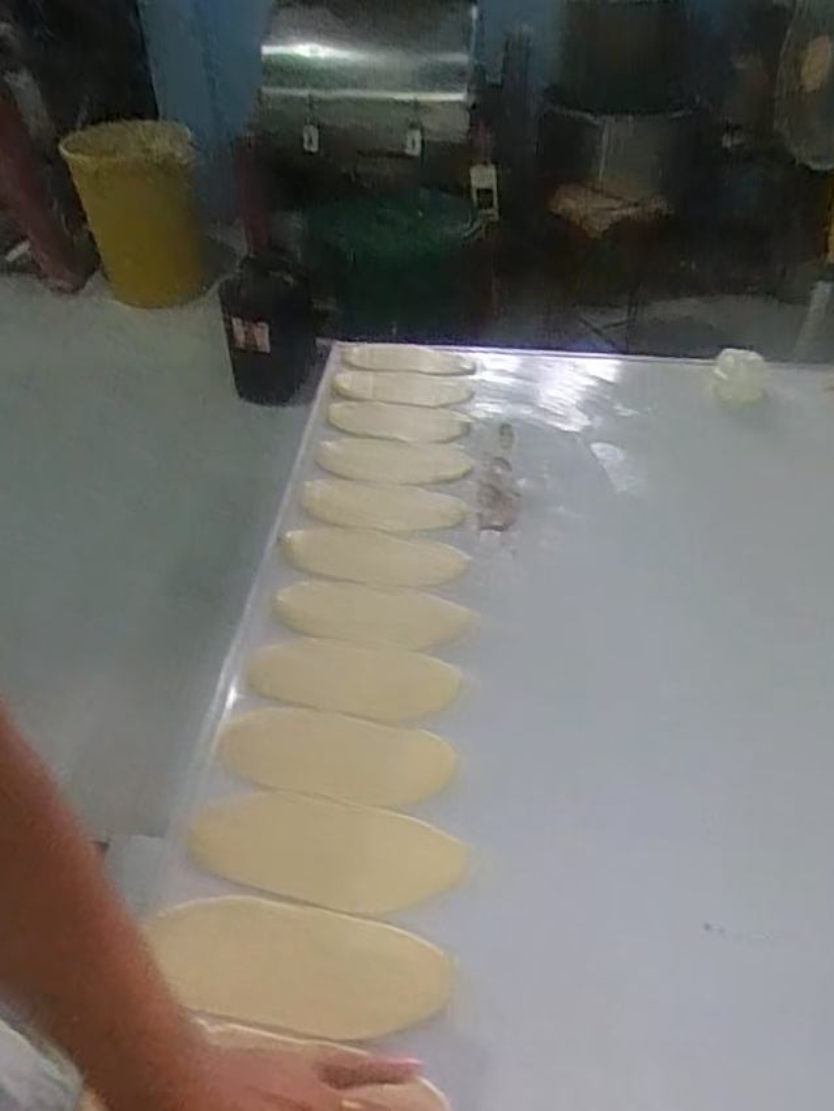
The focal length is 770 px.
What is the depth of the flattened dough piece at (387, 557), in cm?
79.9
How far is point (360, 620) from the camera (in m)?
0.734
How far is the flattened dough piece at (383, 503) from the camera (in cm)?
86.2
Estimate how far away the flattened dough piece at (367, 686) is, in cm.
68.6
